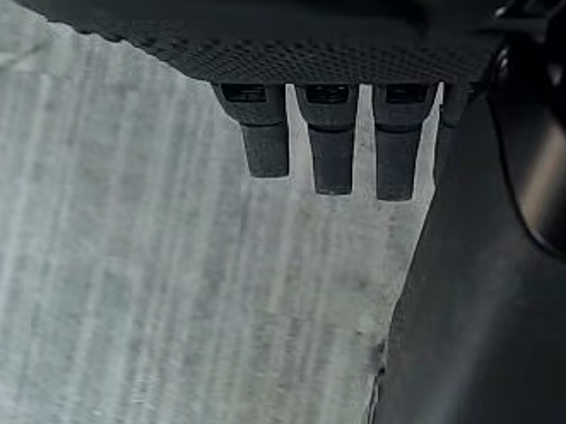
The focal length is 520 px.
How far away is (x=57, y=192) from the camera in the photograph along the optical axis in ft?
1.938

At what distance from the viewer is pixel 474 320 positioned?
2.35 inches

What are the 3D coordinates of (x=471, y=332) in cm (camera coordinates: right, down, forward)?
(2.3, 1.5, 6.1)

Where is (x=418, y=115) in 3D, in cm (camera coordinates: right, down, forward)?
(3.5, -2.5, 13.1)

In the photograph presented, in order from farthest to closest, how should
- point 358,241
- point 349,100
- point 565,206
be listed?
point 358,241 → point 349,100 → point 565,206

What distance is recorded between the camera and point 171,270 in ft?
1.864

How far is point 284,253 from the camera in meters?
0.543

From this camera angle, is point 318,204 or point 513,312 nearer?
point 513,312

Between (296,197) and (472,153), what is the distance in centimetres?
47.7

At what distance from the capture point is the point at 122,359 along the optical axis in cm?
58.7

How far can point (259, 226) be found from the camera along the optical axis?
1.790ft

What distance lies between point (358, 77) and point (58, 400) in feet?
2.030

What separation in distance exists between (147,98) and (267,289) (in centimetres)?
23.4

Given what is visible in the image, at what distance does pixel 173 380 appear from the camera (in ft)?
1.898

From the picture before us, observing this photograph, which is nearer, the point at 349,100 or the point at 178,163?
the point at 349,100

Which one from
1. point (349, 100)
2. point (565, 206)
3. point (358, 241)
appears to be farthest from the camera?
point (358, 241)

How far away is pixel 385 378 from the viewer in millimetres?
91

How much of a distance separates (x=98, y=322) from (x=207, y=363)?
12.2 cm

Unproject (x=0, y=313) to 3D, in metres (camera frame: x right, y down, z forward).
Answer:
(-0.291, 0.105, 0.616)

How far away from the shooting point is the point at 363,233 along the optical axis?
20.80 inches

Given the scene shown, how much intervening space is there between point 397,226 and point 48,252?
0.365m

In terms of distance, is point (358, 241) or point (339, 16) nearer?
point (339, 16)
